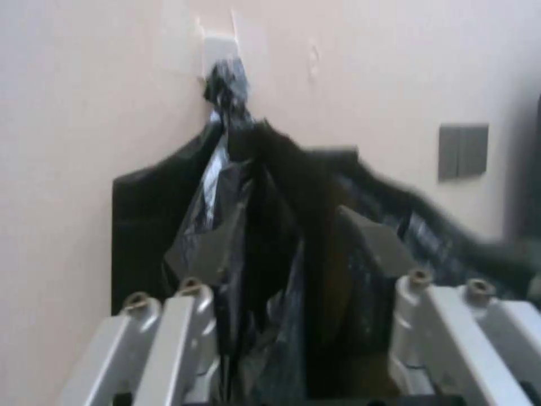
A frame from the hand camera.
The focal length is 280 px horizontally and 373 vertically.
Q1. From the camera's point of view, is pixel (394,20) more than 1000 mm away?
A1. Nope.

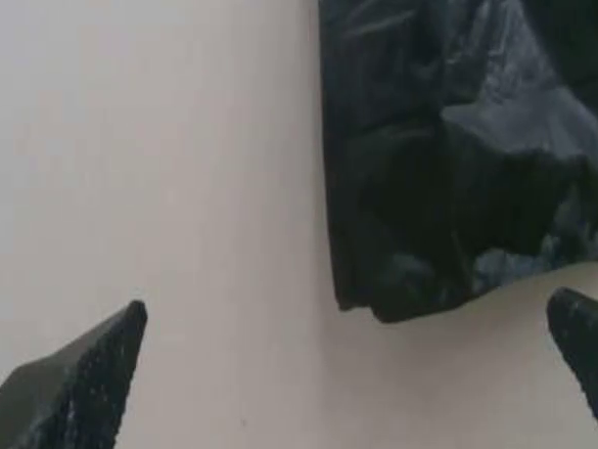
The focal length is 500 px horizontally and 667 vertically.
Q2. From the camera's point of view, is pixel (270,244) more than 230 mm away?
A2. Yep.

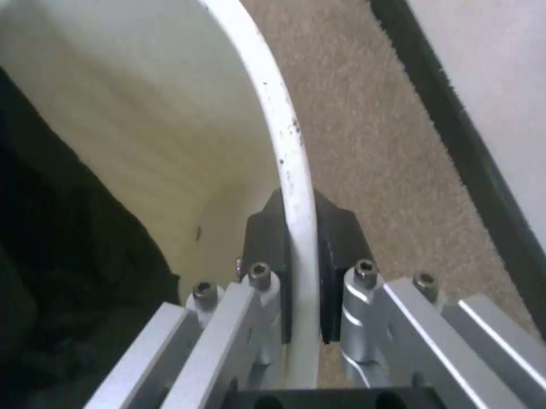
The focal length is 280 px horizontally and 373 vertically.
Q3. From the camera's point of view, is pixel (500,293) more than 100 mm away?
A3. Yep.

